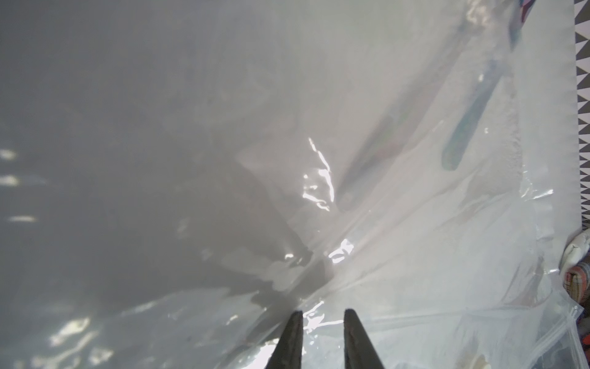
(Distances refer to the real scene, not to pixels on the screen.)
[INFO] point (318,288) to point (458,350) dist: 0.235 m
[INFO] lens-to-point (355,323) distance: 0.079 m
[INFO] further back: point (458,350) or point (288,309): point (458,350)
